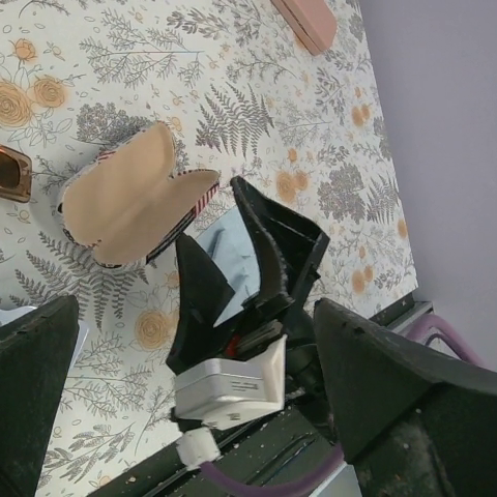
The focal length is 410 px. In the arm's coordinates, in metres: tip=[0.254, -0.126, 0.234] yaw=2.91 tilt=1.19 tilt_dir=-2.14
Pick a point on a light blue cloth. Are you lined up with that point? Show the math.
Light blue cloth: at (225, 240)
Going straight down, the gripper lands at: (15, 318)
Gap right in the image ≈ 0.222 m
Gap up in the image ≈ 0.096 m
Image right, in the arm's axes = (cos(yaw), sin(yaw)) = (cos(2.91), sin(2.91)) = (-0.973, 0.230)
Image up, in the arm's axes = (-sin(yaw), cos(yaw)) = (-0.230, -0.973)
Move = gap right × image right + gap up × image up = 0.222 × (-0.973, 0.230) + 0.096 × (-0.230, -0.973) = (-0.238, -0.042) m
Target = tip + move = (0.254, -0.126) + (-0.238, -0.042) = (0.016, -0.168) m
Length of the move = √((-0.238)² + (-0.042)²) = 0.242 m
Lined up (within 0.02 m)? 0.242 ≥ 0.02, so no
